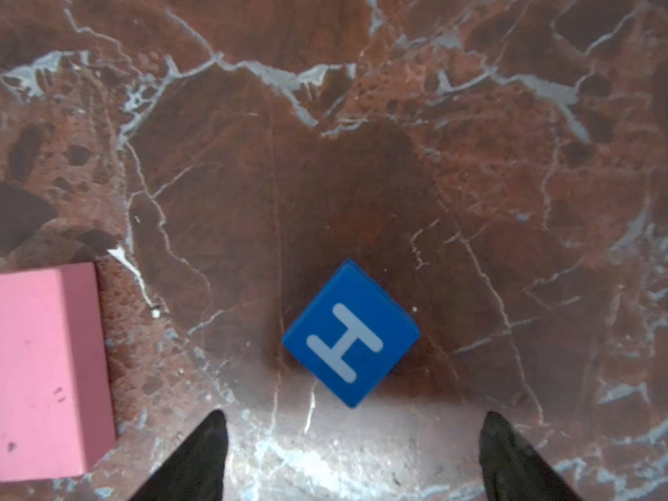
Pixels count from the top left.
After rotating the image 360 degrees, is the pink block near (37, 310) on the left or right of the blue cube near (353, 333)?
A: left B: right
A
Keeping the blue cube near (353, 333) visible while masking the pink block near (37, 310), from which side of the image should a card slide in: left or right?
A: left B: right
A
